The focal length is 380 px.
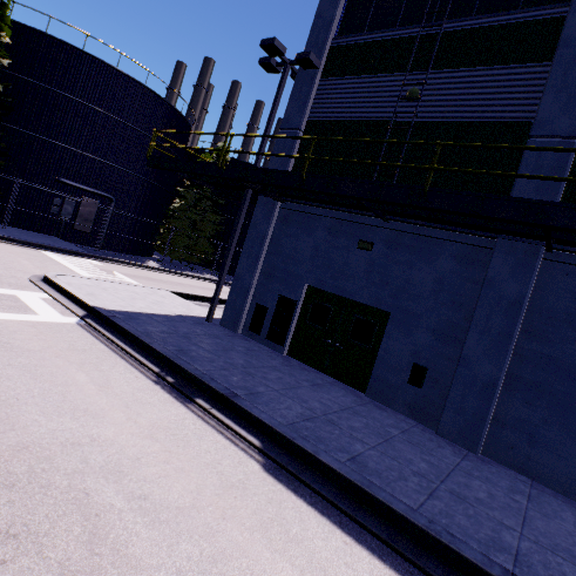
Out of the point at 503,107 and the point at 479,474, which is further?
the point at 503,107

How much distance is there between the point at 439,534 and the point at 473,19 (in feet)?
40.0

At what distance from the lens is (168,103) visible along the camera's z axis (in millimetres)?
28588

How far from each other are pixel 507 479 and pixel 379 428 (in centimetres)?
264

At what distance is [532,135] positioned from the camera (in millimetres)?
8615

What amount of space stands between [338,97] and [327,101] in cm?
41

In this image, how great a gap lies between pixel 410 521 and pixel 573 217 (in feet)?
16.8

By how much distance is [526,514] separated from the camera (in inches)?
253

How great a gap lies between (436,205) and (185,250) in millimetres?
29298

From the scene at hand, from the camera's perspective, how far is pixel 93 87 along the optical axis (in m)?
24.5

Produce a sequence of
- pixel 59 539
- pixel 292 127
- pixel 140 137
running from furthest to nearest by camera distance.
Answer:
pixel 140 137, pixel 292 127, pixel 59 539

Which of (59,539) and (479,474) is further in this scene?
(479,474)

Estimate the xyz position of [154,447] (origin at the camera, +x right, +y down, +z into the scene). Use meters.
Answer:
(-1.92, 2.29, 5.57)

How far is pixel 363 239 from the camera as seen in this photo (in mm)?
11094

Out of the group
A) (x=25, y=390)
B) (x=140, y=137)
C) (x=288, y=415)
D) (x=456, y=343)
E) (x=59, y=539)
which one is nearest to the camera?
(x=59, y=539)

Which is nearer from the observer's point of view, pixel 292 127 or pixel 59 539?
pixel 59 539

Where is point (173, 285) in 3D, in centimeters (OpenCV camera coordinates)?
(-657, -18, 2168)

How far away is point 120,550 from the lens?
375cm

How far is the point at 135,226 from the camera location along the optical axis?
97.5 feet

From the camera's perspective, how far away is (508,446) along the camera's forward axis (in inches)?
330

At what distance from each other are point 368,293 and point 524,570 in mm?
6845

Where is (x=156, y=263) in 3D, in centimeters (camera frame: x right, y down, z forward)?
(-1039, -202, 2993)

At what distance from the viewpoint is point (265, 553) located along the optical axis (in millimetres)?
4261
